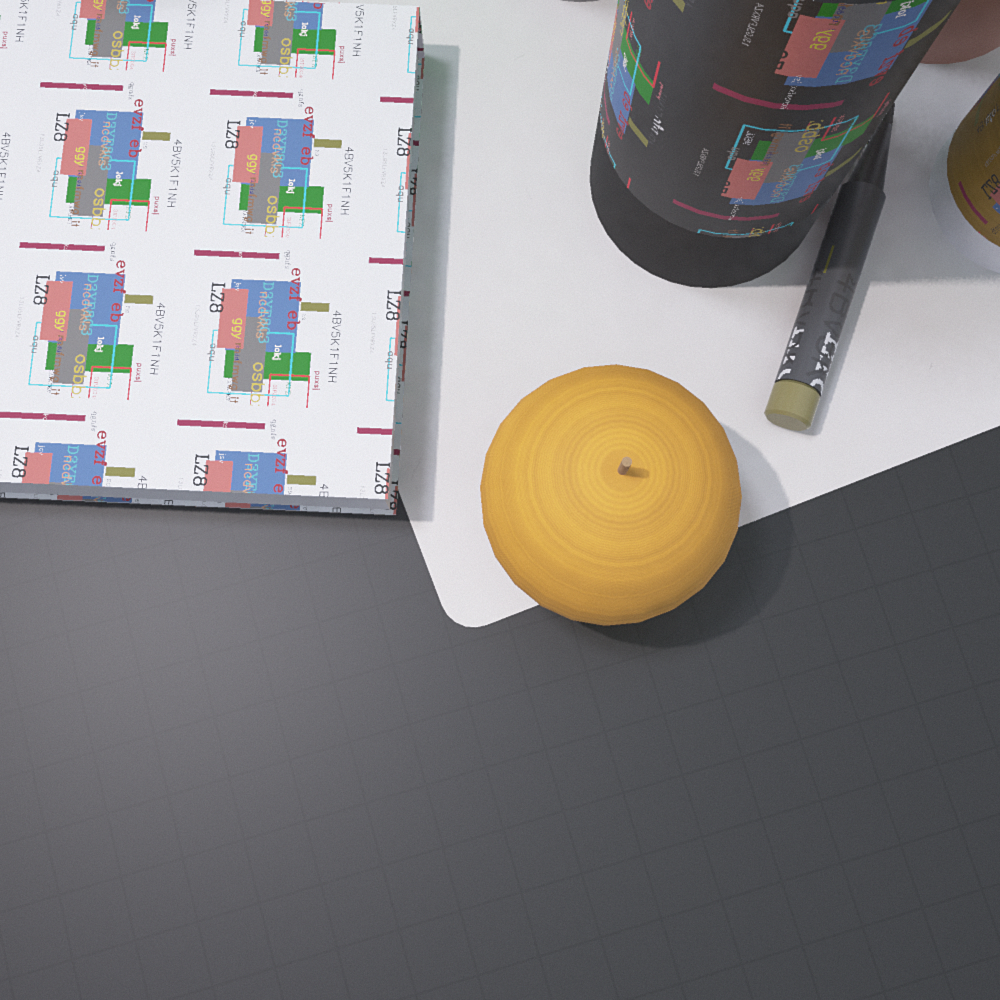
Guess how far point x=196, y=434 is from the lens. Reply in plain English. I'd say 328 mm.
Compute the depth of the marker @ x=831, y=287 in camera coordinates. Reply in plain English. Looks like 350 mm.
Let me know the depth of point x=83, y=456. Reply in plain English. It's about 327 mm away.
